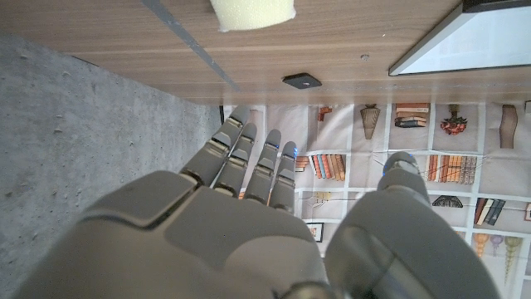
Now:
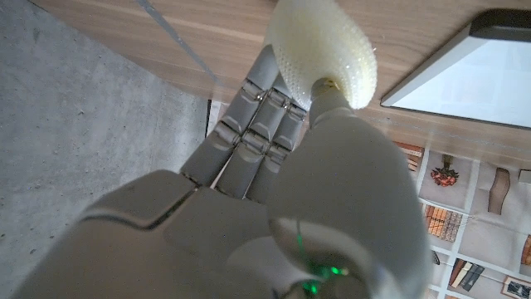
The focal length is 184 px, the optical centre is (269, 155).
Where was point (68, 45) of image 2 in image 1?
[114, 89]
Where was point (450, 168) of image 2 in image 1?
[458, 115]
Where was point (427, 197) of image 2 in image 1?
[441, 148]
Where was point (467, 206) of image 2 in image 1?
[480, 147]
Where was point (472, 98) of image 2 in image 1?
[469, 52]
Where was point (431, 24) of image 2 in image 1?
[429, 10]
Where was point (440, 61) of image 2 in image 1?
[439, 33]
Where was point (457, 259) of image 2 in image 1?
[478, 198]
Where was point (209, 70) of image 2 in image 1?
[230, 80]
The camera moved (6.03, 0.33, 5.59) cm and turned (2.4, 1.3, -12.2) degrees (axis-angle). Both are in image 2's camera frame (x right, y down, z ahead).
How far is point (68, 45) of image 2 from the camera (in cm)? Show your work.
Same point in image 1: (114, 89)
Lens distortion: small, but non-square pixels can throw off triangulation
Depth by eye ≈ 33.7 cm
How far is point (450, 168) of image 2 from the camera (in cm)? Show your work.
Same point in image 1: (458, 115)
Lens distortion: small
Corrected for the turn = (458, 115) rotated by (-2.4, -1.3, 12.2) degrees = (452, 163)
Parallax in y = 163 - 168 = -5 px, too small to triangulate
Depth by eye ≈ 71.6 cm
